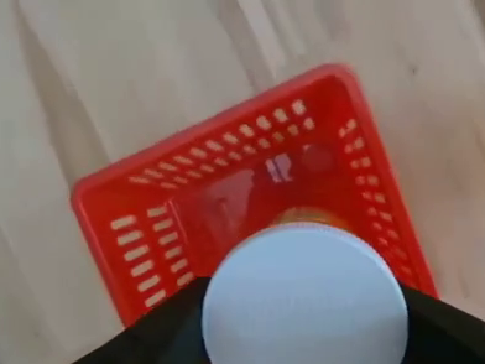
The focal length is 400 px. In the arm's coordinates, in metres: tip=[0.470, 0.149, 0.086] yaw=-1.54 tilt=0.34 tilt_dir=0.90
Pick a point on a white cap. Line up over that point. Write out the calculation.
White cap: at (303, 321)
Spot straight below the gripper: (301, 292)
Gap right in the picture ≈ 0.005 m
Gap up in the picture ≈ 0.002 m
Picture right, in the arm's axes = (cos(yaw), sin(yaw)) = (cos(-1.54), sin(-1.54)) = (0.031, -1.000)
Picture up, in the arm's axes = (-sin(yaw), cos(yaw)) = (1.000, 0.031)
Move = gap right * picture right + gap up * picture up = 0.005 * (0.031, -1.000) + 0.002 * (1.000, 0.031) = (0.002, -0.005) m
Goal = tip + move = (0.470, 0.149) + (0.002, -0.005) = (0.472, 0.144) m
Length of the move = sqrt(0.002^2 + (-0.005)^2) = 0.005 m
Already lined up (within 0.02 m)? 0.005 < 0.02, so yes
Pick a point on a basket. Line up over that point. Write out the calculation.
Basket: at (287, 154)
Spot straight below the gripper: (301, 292)
Gap right in the picture ≈ -0.022 m
Gap up in the picture ≈ 0.040 m
Picture right, in the arm's axes = (cos(yaw), sin(yaw)) = (cos(-1.54), sin(-1.54)) = (0.031, -1.000)
Picture up, in the arm's axes = (-sin(yaw), cos(yaw)) = (1.000, 0.031)
Move = gap right * picture right + gap up * picture up = -0.022 * (0.031, -1.000) + 0.040 * (1.000, 0.031) = (0.039, 0.023) m
Goal = tip + move = (0.470, 0.149) + (0.039, 0.023) = (0.509, 0.172) m
Length of the move = sqrt(0.039^2 + 0.023^2) = 0.045 m
Already lined up (within 0.02 m)? 0.045 >= 0.02, so no
